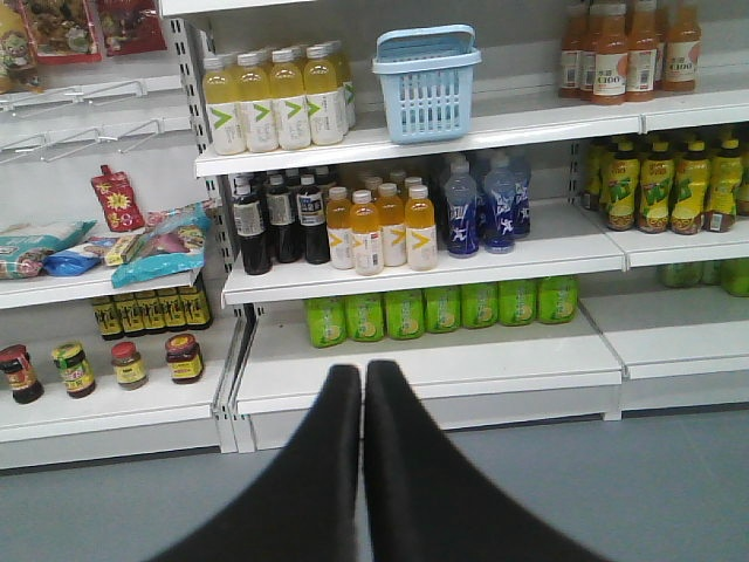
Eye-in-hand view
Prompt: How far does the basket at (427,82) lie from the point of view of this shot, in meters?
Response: Approx. 1.061 meters

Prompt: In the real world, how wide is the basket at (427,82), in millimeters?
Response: Approx. 169 millimeters

